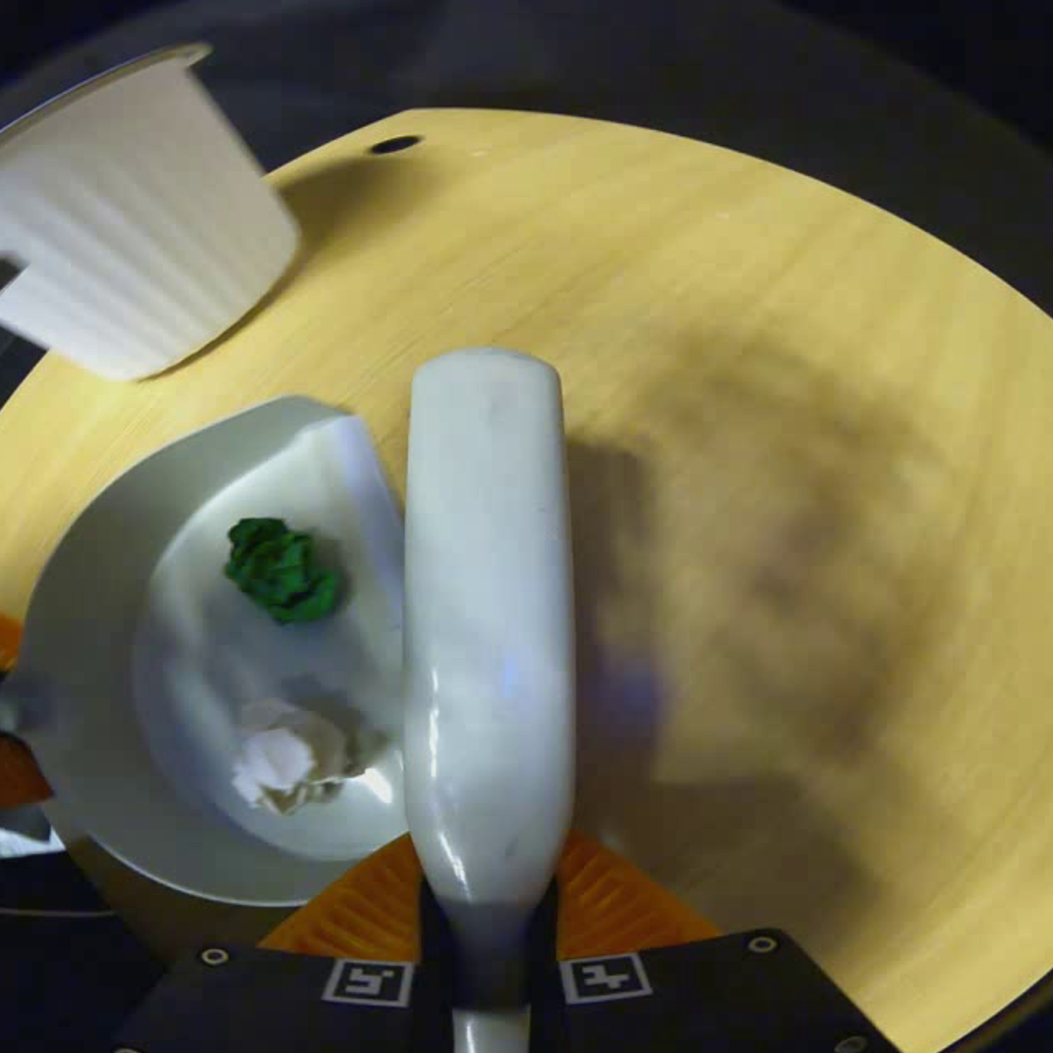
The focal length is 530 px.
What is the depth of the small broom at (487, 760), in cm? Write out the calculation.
Physical size ≈ 3.6 cm
Endpoints: (405, 760), (573, 760)
Size in the image = 573 - 405 = 168 px
Distance from the camera = focal length × physical size / size in the image = 530 × 3.6 / 168 = 11.4 cm
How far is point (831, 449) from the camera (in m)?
0.185
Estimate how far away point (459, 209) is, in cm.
24.0
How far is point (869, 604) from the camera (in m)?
0.173
